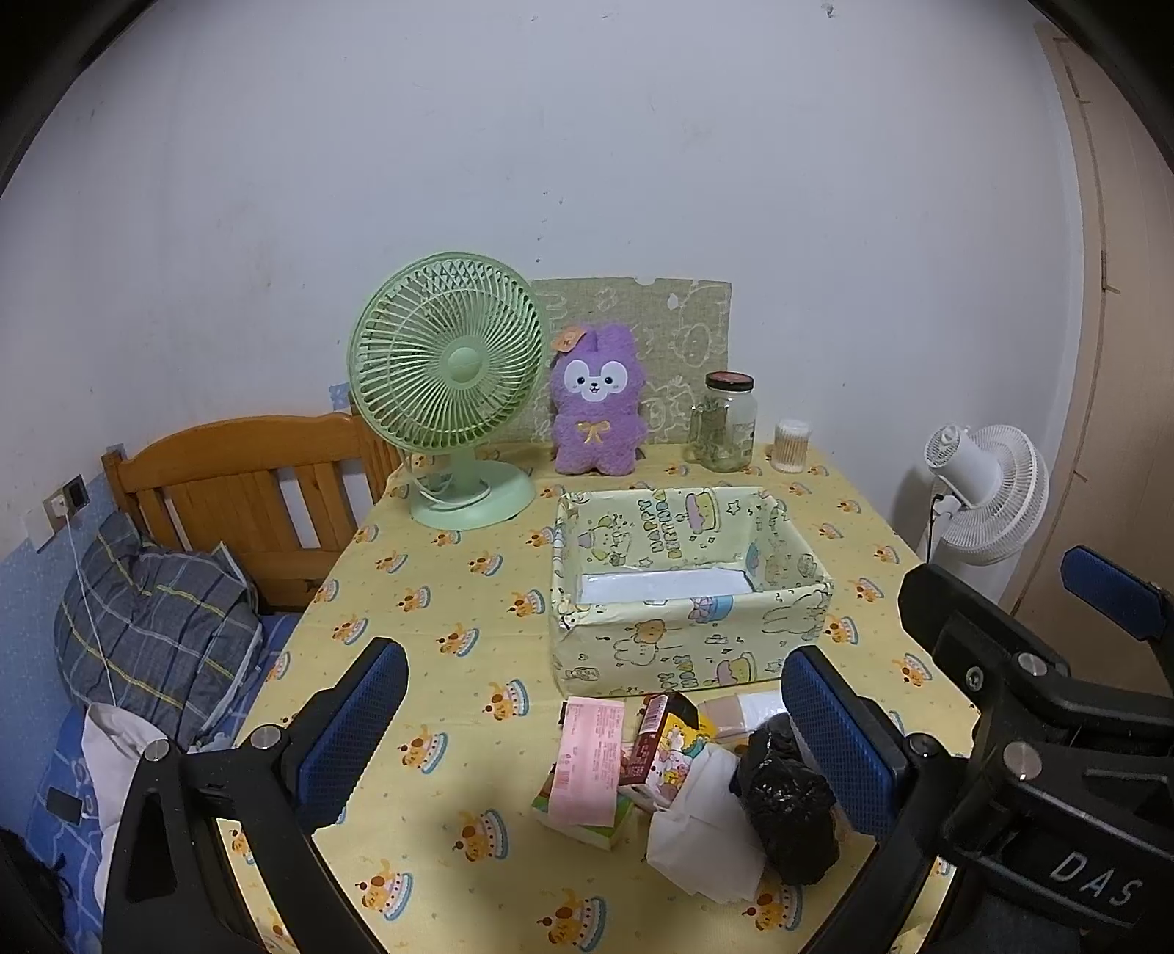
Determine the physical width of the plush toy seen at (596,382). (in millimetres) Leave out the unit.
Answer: 123
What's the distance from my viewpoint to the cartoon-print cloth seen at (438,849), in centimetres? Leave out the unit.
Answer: 21.4
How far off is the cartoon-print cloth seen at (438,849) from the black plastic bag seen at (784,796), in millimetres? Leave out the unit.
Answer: 211
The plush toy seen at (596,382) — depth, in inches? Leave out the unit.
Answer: 24.5
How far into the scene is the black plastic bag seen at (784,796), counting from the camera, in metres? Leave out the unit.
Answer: 0.195
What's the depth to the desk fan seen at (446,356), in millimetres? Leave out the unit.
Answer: 399
